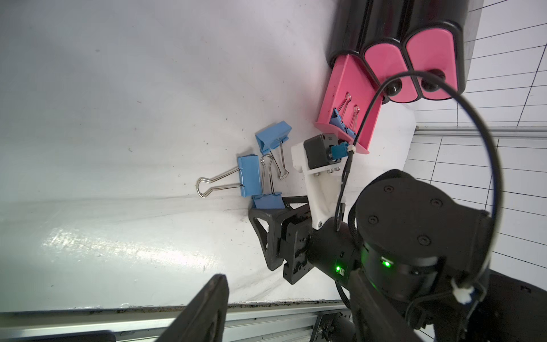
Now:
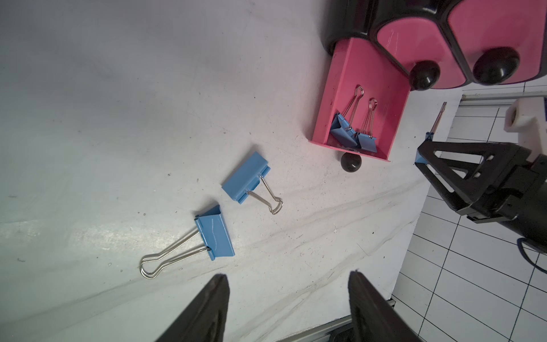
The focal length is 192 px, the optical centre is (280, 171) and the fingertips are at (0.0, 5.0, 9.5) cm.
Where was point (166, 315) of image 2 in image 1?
[205, 236]
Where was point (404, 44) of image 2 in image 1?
[380, 63]
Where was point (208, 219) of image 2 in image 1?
[248, 159]
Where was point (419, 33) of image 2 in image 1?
[389, 55]
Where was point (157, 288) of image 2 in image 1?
[203, 209]
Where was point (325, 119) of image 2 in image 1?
[328, 106]
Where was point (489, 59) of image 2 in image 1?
[429, 75]
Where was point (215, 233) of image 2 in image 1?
[250, 173]
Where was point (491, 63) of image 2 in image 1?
[430, 78]
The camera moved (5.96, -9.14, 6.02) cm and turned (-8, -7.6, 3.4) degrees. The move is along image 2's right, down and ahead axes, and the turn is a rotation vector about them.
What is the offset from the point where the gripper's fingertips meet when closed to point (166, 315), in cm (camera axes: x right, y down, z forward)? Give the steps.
Match in image 1: (205, 236)
Lens distortion: small
Corrected for the turn = (205, 236) rotated by (8, 7.6, -3.4) degrees = (238, 209)
Parallax in y = 209 − 315 = -106 px
Pixels from centre = 209 − 171 = 38 px
Depth = (focal length × move down − pixels from centre × move ahead) / parallax = (192 × (-9.14) − 38 × 6.02) / (-106) = (-1754.88 − 228.76) / (-106) = -1983.64 / (-106) = 18.7 cm
Right of the camera ≈ -11.2 cm
Down from the camera ≈ 13.1 cm
From the fingertips = (right, down, depth) − fingertips = (-11.2, 13.1, 18.7) − (0.0, 5.0, 9.5) = (-11.2, 8.1, 9.2) cm
Between the fingers? no
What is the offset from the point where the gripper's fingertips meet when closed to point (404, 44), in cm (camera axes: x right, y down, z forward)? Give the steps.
Match in image 1: (380, 63)
Lens distortion: small, but non-square pixels can throw off triangulation
Estimated depth ≈ 20.5 cm
Right of the camera ≈ 13.2 cm
Down from the camera ≈ -12.7 cm
From the fingertips = (right, down, depth) − fingertips = (13.2, -12.7, 20.5) − (0.0, 5.0, 9.5) = (13.2, -17.7, 11.0) cm
Between the fingers? no
